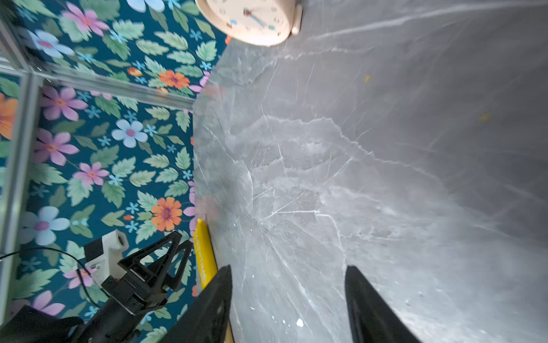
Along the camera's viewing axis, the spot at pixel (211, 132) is 0.536m out.
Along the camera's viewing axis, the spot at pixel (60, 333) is 0.235m out.
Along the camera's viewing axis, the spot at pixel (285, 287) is 0.271m out.
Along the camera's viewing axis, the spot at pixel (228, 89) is 0.451m out.
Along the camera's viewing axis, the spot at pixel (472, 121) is 0.130m out.
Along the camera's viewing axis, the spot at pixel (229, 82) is 0.452m out.
